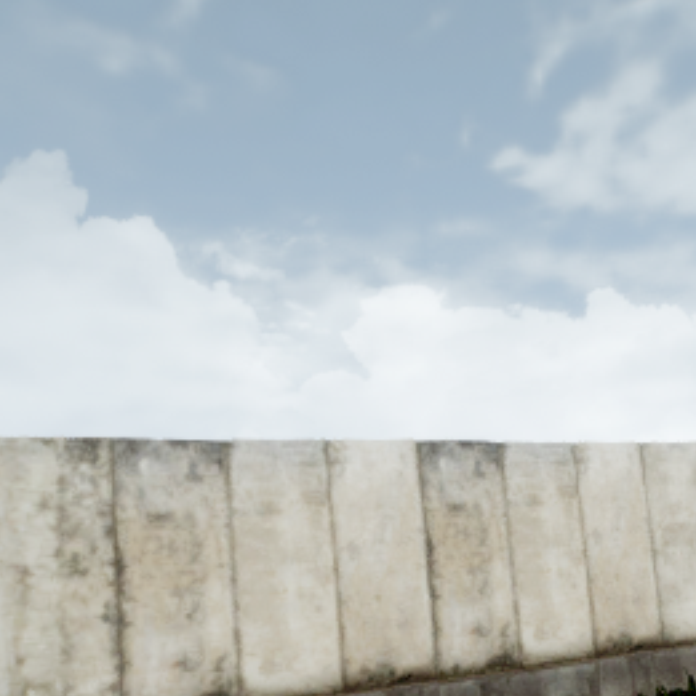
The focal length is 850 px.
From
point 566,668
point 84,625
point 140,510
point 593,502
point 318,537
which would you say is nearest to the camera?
point 84,625

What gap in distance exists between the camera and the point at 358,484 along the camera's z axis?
10.2 meters

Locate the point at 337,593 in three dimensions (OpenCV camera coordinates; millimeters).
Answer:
(-118, 2893, 9671)

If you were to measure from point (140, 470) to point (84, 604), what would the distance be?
1.50 metres

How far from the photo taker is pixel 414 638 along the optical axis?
32.4 feet

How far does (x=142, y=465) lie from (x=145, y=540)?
2.63 feet

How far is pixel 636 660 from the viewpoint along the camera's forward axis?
1098 centimetres

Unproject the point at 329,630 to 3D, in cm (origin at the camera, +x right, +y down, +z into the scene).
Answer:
(-21, 329, 950)

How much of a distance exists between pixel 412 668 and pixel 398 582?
103 centimetres

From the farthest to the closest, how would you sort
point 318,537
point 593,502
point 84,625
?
point 593,502, point 318,537, point 84,625

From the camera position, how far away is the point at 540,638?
10533mm

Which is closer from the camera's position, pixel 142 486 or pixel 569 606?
pixel 142 486

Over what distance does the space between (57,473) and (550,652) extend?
6424mm

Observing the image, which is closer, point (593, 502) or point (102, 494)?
point (102, 494)

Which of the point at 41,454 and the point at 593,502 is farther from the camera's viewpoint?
the point at 593,502

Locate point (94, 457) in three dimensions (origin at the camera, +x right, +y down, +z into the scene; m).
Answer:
(-2.63, 1.20, 9.10)

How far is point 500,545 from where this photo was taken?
1070 cm

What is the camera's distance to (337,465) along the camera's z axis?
10.1 metres

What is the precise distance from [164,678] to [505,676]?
13.9ft

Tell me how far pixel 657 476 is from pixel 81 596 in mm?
8047

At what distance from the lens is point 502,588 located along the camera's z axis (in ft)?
34.6

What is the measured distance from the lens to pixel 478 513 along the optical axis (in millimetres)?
10707

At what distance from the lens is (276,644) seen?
9.22 metres
